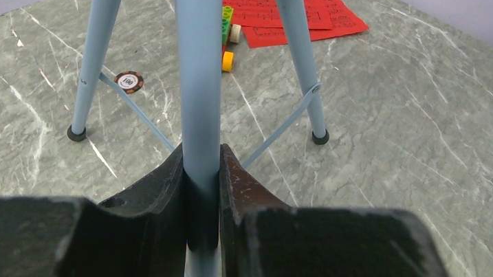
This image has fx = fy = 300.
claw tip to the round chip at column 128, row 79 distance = 0.29m
